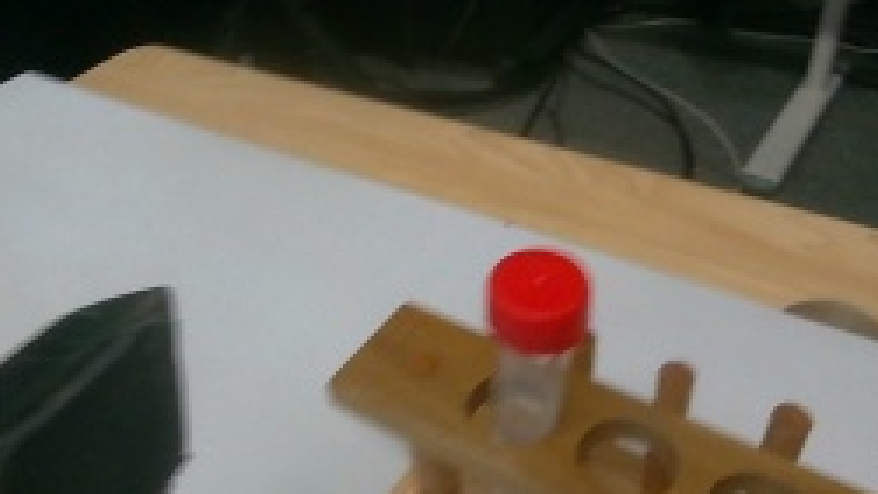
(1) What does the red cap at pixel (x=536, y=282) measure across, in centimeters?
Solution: 1.8 centimeters
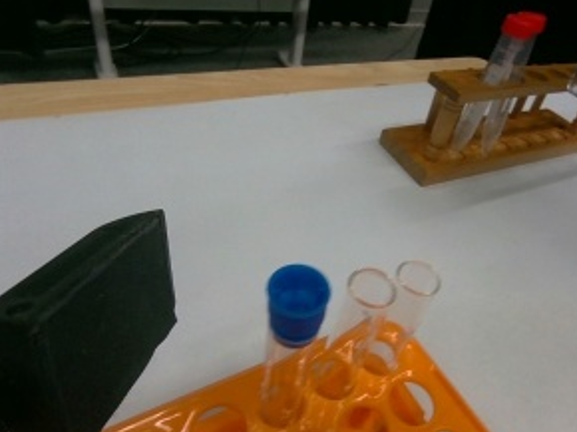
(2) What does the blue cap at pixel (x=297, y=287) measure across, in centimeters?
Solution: 1.4 centimeters
